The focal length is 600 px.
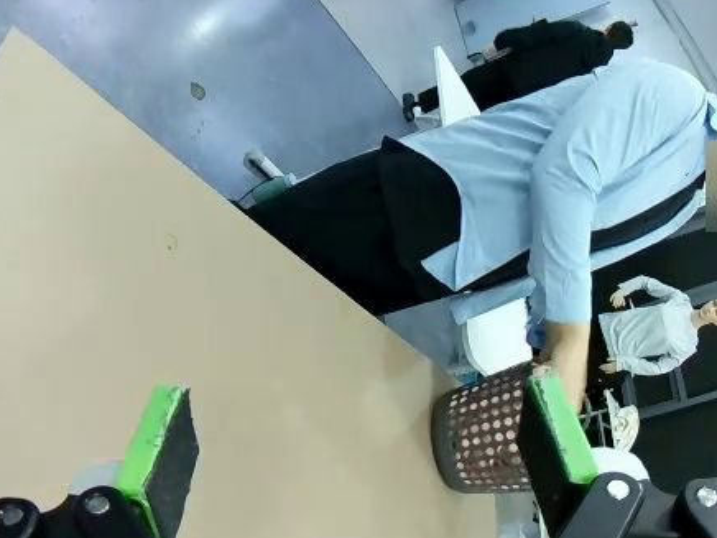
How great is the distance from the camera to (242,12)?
8.208 ft

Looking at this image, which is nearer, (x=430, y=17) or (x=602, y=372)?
(x=602, y=372)

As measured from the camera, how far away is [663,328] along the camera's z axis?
297.1 centimetres

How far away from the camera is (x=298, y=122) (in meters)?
2.673

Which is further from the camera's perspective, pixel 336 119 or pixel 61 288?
pixel 336 119

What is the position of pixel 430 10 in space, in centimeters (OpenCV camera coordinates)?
(71.5, -255.8, 550.8)

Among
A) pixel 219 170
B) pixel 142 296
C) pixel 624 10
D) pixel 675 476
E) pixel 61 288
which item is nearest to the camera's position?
pixel 61 288

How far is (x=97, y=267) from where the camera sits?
0.505m

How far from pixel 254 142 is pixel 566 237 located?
1.731 metres

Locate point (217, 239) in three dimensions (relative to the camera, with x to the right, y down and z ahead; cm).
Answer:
(-16.1, -3.3, 66.7)

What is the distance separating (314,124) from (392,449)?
2.181m

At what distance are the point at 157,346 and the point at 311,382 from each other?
0.255 m

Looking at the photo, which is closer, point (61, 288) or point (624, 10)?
point (61, 288)

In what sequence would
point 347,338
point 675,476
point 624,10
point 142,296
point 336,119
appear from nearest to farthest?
point 142,296 → point 347,338 → point 336,119 → point 675,476 → point 624,10

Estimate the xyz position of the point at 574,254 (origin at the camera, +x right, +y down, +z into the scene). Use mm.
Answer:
(309, -19, 814)

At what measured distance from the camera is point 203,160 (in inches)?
79.43

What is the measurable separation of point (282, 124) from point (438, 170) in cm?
177.4

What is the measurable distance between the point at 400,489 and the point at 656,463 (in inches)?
171.81

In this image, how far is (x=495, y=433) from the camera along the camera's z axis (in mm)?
929

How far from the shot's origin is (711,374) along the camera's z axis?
4.287 m

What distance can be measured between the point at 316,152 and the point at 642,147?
204.8cm

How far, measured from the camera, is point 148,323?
0.542m

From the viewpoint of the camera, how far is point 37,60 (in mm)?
484
